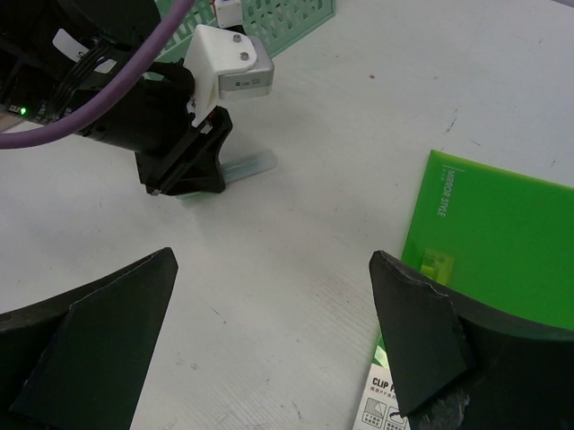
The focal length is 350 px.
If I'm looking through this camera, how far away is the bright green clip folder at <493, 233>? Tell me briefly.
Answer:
0.333 m, roughly.
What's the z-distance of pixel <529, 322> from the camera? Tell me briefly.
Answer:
Maybe 0.078 m.
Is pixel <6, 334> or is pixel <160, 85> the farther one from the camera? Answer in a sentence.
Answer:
Pixel <160, 85> is more distant.
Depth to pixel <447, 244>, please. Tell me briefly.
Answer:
Roughly 0.335 m from the viewpoint.
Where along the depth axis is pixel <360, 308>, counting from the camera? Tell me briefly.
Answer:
0.326 m from the camera.
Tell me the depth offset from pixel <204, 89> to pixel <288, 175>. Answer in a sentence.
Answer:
My estimate is 0.135 m.
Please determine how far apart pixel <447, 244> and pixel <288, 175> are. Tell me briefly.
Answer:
Roughly 0.177 m in a straight line.
